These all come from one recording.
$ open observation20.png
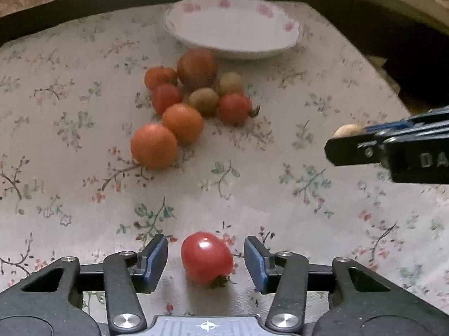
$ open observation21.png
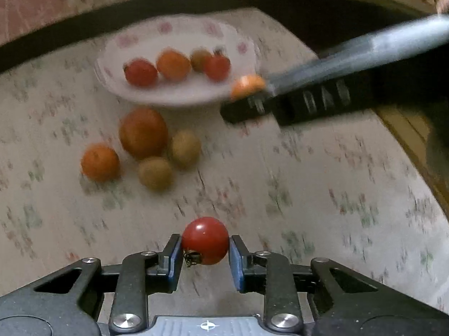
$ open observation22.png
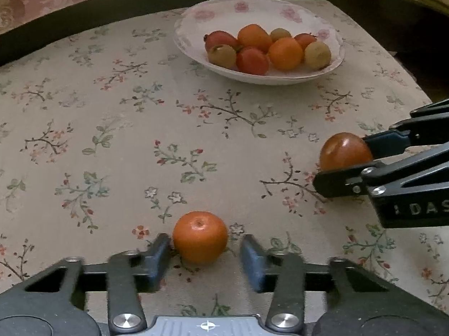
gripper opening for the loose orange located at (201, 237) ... 32 mm
